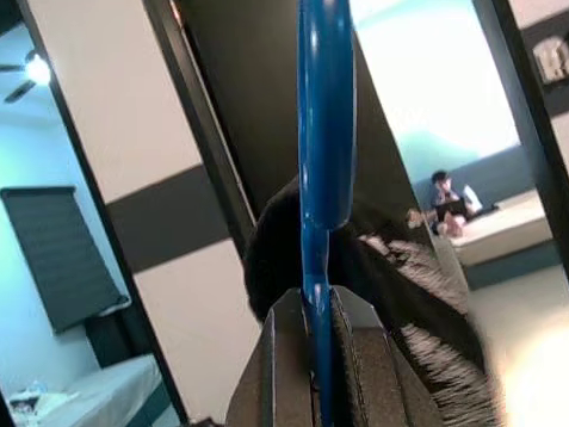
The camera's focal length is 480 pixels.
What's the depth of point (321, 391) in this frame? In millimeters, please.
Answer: roughly 74 millimetres
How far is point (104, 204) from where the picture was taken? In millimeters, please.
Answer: roughly 1210 millimetres
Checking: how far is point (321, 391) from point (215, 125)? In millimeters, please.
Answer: roughly 1205 millimetres
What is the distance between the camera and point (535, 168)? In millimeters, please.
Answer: roughly 1142 millimetres
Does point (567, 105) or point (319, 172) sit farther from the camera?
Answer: point (567, 105)
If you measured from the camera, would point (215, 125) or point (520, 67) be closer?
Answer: point (520, 67)
